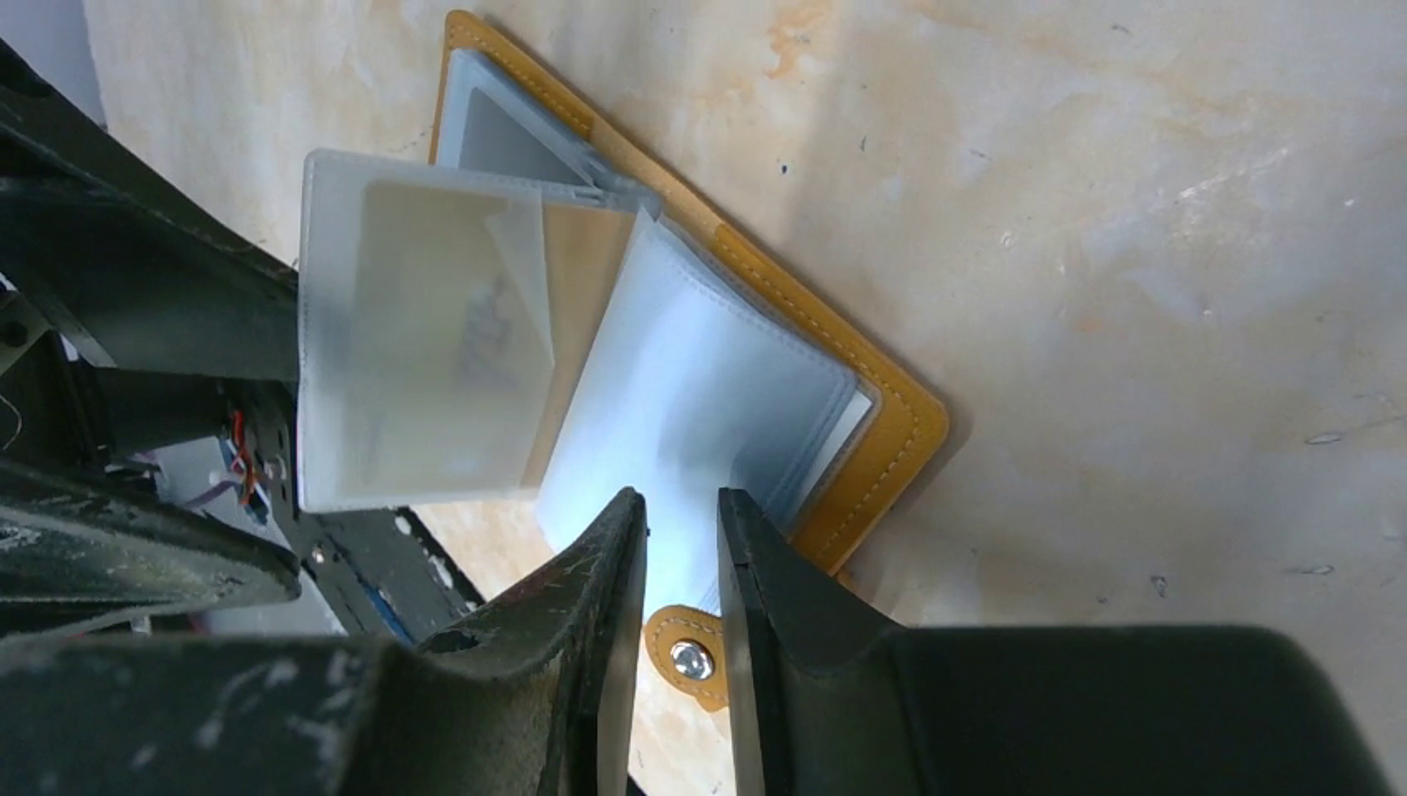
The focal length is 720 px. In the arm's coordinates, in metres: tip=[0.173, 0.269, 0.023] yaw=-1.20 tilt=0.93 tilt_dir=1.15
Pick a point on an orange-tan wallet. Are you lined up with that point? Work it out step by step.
Orange-tan wallet: at (901, 435)
Spot straight below the gripper: (706, 492)
Offset right in the picture ≈ 0.043 m
Offset up in the picture ≈ 0.021 m
Picture right, in the arm's axes = (cos(yaw), sin(yaw)) = (cos(-1.20), sin(-1.20)) = (0.362, -0.932)
Picture up, in the arm's axes = (-sin(yaw), cos(yaw)) = (0.932, 0.362)
Move = offset right × picture right + offset up × picture up = 0.043 × (0.362, -0.932) + 0.021 × (0.932, 0.362) = (0.035, -0.032) m
New position = tip + move = (0.173, 0.269) + (0.035, -0.032) = (0.208, 0.237) m
Distance to move = √(0.035² + (-0.032)²) = 0.047 m
Lined up (within 0.02 m)? 0.047 ≥ 0.02, so no
